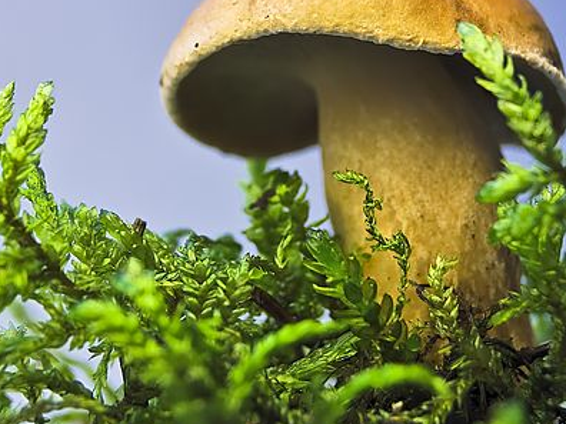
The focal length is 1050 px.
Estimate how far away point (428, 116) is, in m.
0.081
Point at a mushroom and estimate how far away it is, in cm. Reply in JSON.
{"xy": [369, 90], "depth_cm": 8.1}
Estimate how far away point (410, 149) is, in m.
0.080
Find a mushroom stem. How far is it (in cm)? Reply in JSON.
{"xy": [415, 172], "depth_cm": 7.9}
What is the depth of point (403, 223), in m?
0.078
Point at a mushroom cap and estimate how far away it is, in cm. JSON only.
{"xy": [339, 7], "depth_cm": 6.9}
